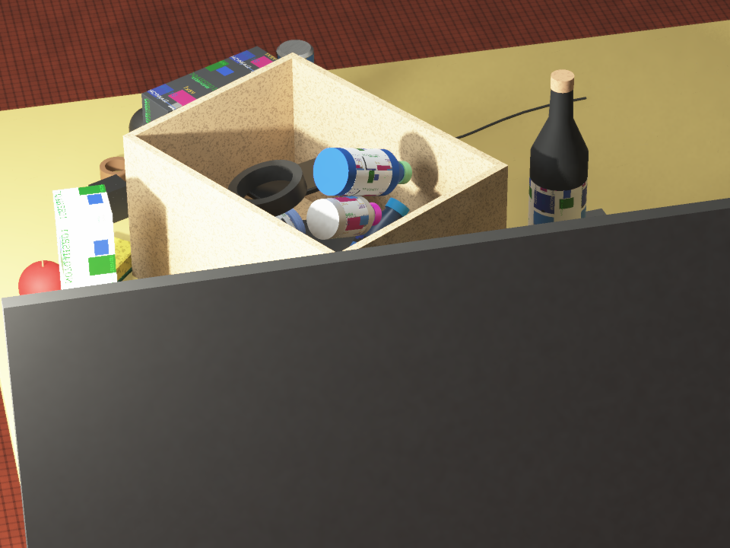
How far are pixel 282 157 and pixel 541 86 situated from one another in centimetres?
48.8

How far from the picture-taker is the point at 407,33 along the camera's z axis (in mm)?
5850

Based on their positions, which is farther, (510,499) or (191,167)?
(191,167)

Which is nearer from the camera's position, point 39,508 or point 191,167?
point 39,508

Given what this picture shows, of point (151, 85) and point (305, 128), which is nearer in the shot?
point (305, 128)

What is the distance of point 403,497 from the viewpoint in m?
3.232

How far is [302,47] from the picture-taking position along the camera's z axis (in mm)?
3870

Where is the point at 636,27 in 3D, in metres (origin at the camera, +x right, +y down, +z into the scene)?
(0.585, -0.531, 5.865)

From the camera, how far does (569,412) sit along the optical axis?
3.217m

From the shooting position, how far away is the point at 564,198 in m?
3.538

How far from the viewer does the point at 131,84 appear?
223.80 inches

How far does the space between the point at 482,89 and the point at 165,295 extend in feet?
3.781

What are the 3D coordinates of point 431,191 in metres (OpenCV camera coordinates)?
(0.087, -0.108, 3.573)

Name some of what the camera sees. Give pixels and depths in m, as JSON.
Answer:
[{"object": "bottle", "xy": [558, 160], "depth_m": 3.509}]

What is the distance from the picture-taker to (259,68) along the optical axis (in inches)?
148.24

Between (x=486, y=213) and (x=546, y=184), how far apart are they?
11.3 centimetres

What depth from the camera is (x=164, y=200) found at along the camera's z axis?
350.9 cm

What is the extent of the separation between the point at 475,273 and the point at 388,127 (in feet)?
1.826
